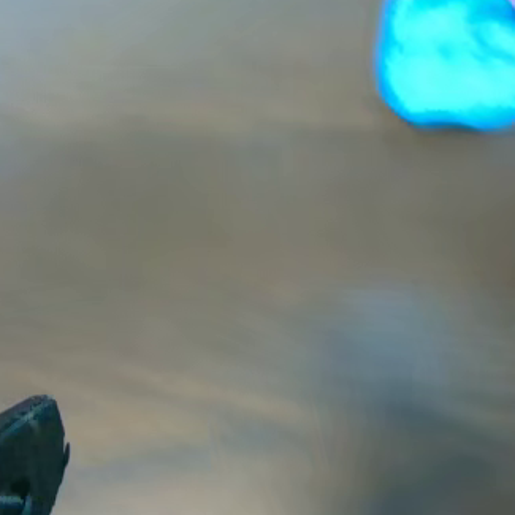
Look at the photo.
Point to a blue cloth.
x=484, y=59

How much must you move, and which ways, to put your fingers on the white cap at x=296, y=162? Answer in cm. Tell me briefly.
I can't find the white cap in this picture.

